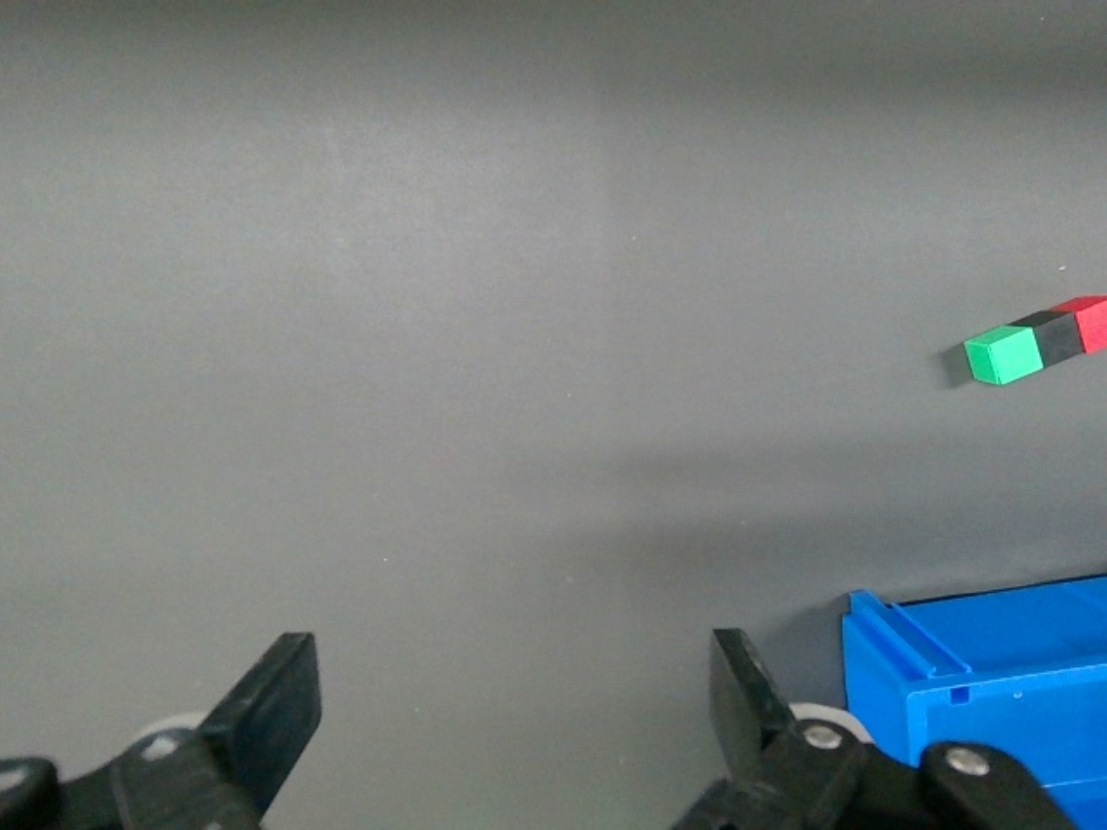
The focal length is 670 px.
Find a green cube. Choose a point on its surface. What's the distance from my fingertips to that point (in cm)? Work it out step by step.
Where the fingertips would meet: at (516, 675), depth: about 16.4 cm
Green cube: at (1005, 355), depth: about 51.8 cm
Forward = object depth - fingertip depth = 51.8 - 16.4 = 35.4 cm
Right of the fingertips: about 35.8 cm
Down from the fingertips: about -11.5 cm
Distance = sqrt(forward^2 + right^2 + down^2) = sqrt(35.4^2 + 35.8^2 + (-11.5)^2) = 51.6 cm
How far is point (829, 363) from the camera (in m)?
0.552
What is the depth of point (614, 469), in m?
0.565
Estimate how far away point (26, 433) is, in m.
0.552
